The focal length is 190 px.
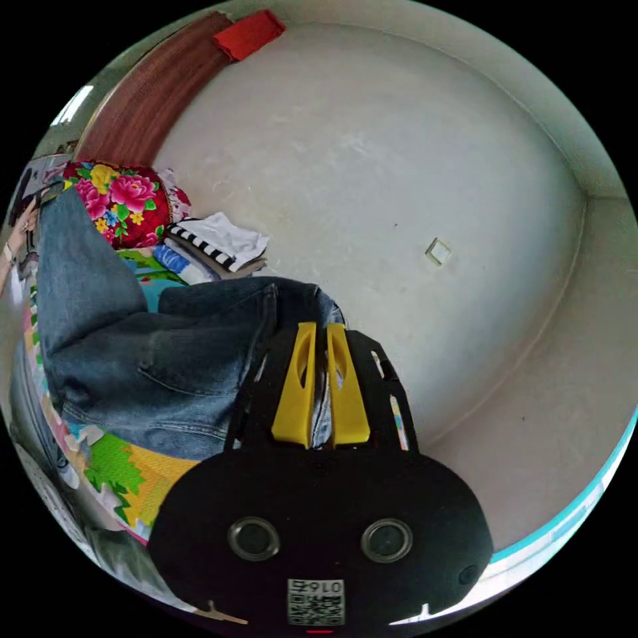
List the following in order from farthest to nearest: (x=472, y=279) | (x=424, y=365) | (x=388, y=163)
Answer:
1. (x=424, y=365)
2. (x=472, y=279)
3. (x=388, y=163)

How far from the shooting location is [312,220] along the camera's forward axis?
82.7 cm

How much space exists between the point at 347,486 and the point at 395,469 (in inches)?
0.60

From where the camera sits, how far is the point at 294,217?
32.67 inches

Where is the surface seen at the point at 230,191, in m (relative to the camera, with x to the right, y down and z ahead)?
(-0.494, -0.712, 0.792)

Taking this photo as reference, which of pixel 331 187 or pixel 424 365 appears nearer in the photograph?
pixel 331 187

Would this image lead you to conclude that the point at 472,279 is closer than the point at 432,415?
Yes

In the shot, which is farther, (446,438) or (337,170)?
(446,438)

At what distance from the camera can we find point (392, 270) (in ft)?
2.854

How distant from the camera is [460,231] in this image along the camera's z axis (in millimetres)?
752

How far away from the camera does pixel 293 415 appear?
0.065m

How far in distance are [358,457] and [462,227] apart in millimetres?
1143

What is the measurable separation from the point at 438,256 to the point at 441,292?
195 mm

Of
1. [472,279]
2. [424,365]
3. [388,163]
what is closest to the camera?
[388,163]

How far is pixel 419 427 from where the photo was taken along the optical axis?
1257 millimetres

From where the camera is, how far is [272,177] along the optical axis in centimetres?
75.8

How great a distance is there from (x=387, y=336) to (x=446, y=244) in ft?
1.936

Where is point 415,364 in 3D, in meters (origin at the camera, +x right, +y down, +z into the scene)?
(0.572, 0.251, 1.041)

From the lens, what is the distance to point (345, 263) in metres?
0.886

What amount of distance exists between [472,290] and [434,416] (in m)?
0.979

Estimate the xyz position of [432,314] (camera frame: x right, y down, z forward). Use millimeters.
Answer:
(611, -51, 922)

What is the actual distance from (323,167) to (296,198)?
204mm

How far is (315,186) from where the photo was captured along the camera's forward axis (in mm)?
763
